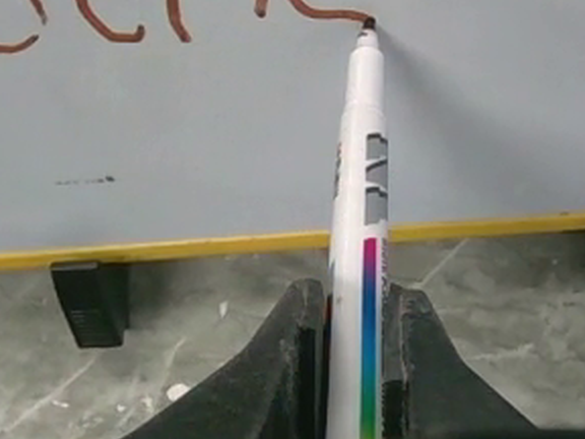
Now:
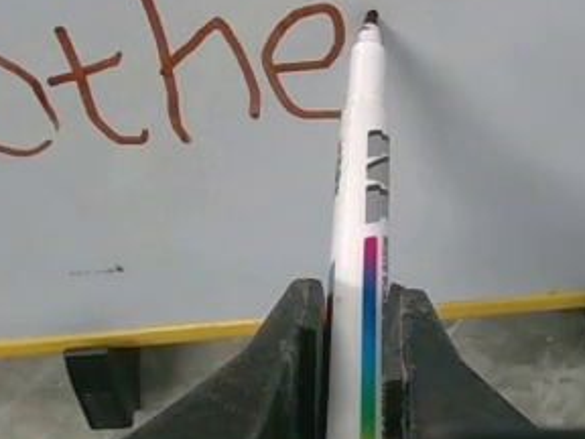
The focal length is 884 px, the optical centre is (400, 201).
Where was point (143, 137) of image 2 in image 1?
[138, 34]
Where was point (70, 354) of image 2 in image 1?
[56, 269]
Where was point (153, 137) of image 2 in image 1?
[149, 34]
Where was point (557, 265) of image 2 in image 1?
[571, 184]
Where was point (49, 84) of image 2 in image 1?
out of view
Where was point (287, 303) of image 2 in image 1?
on the gripper
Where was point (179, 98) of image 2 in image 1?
out of view
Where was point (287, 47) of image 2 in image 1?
out of view
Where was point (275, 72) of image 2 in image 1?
out of view
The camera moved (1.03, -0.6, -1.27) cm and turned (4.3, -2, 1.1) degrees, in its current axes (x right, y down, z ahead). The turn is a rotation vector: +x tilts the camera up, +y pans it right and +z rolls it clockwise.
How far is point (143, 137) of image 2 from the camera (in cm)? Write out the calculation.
Match in image 1: (138, 34)
Lens distortion: small
Corrected for the turn = (138, 34) rotated by (-4.3, 2, -1.1) degrees = (171, 108)
Shift in y = 108 - 137 = -29 px
Pixels from centre = 108 - 201 = -93 px
Depth = (focal length * move down - pixels from centre * move ahead) / shift = (884 * (-0.6) - (-93) * (-1.27)) / (-29) = (-530.4 - 118.11) / (-29) = -648.51 / (-29) = 22.4 cm
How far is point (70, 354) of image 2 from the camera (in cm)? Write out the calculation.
Match in image 1: (56, 269)
Lens distortion: small
Corrected for the turn = (56, 269) rotated by (-4.3, 2, -1.1) degrees = (90, 341)
Shift in x = 90 - 70 = 20 px
Pixels from centre = 90 - 400 = -310 px
Depth = (focal length * move right - pixels from centre * move ahead) / shift = (884 * 1.03 - (-310) * (-1.27)) / 20 = (910.52 - 393.7) / 20 = 516.82 / 20 = 25.8 cm
